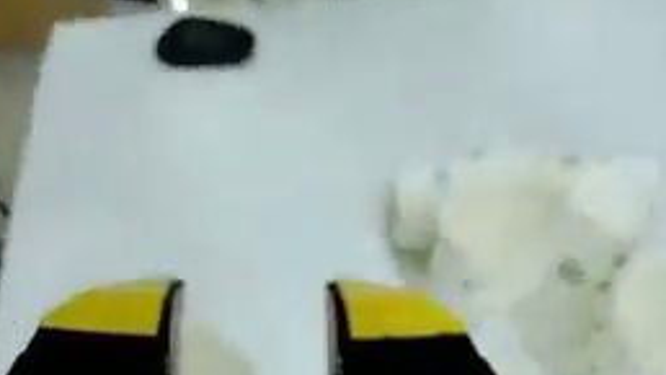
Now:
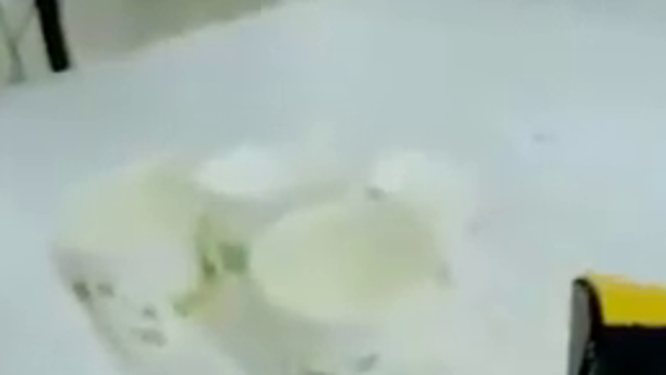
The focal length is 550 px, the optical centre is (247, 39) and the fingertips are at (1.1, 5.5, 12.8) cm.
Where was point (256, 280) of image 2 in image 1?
[588, 300]
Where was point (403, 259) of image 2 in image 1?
out of view
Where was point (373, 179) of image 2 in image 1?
out of view
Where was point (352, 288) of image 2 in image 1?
[653, 326]
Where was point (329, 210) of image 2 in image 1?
out of view
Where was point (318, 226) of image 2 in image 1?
[663, 270]
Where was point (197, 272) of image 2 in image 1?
[539, 281]
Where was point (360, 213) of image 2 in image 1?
out of view
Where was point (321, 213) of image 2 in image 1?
[664, 257]
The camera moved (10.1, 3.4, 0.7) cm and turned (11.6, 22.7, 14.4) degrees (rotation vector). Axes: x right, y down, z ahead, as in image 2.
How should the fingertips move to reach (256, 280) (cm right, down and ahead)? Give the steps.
Match in image 1: (588, 300)
Lens distortion: too large to triangulate
Depth: about 18.6 cm
Right of the camera: about 0.3 cm
Down from the camera: about 8.7 cm
Offset = (right, down, depth) - fingertips = (0.3, 8.7, 18.6) - (1.1, 5.5, 12.8) = (-0.8, 3.2, 5.8) cm
Between the fingers? no
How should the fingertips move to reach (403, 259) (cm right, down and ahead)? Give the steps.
Match in image 1: out of view, so can't triangulate
Depth: about 19.6 cm
Right of the camera: about 6.1 cm
Down from the camera: about 8.6 cm
Offset = (right, down, depth) - fingertips = (6.1, 8.6, 19.6) - (1.1, 5.5, 12.8) = (5.0, 3.1, 6.8) cm
Between the fingers? no
